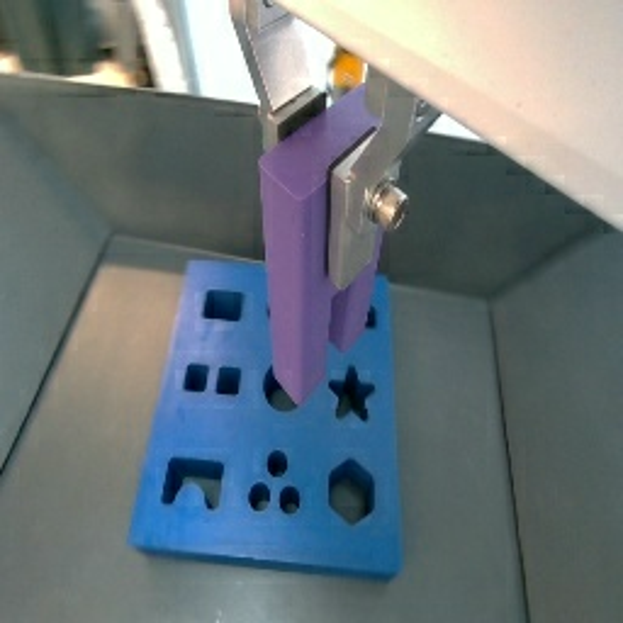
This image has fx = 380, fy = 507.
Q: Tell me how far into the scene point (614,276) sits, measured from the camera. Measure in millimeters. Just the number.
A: 367
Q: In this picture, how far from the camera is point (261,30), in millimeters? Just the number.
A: 113
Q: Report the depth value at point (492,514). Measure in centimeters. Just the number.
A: 37.4
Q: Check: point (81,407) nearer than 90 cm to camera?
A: Yep.
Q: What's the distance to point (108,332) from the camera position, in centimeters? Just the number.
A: 45.2
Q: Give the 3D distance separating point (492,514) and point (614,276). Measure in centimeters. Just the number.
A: 21.2
